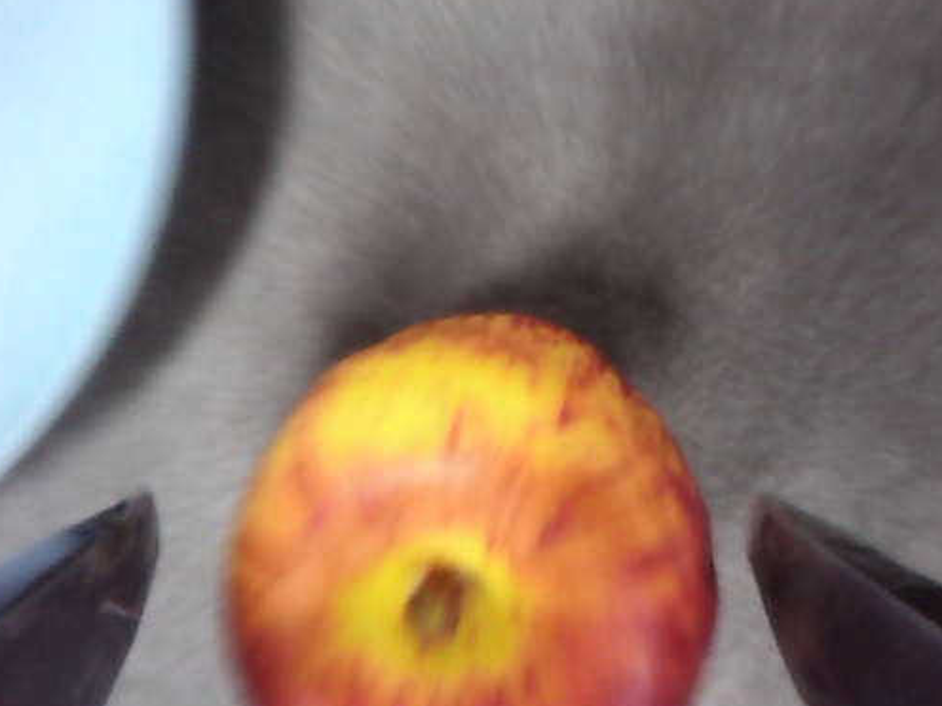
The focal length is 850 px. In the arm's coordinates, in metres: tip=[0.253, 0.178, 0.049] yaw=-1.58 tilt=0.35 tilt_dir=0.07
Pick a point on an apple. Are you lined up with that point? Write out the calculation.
Apple: pixel (471, 545)
Going straight down, the gripper lands at: (458, 517)
Gap right in the image: about 0.003 m
Gap up in the image: about 0.003 m
Image right, in the arm's axes = (cos(yaw), sin(yaw)) = (cos(-1.58), sin(-1.58)) = (-0.009, -1.000)
Image up, in the arm's axes = (-sin(yaw), cos(yaw)) = (1.000, -0.009)
Move = gap right * image right + gap up * image up = 0.003 * (-0.009, -1.000) + 0.003 * (1.000, -0.009) = (0.003, -0.003) m
Target = tip + move = (0.253, 0.178) + (0.003, -0.003) = (0.256, 0.175) m
Length of the move = sqrt(0.003^2 + (-0.003)^2) = 0.004 m
Lined up (within 0.02 m)? 0.004 < 0.02, so yes
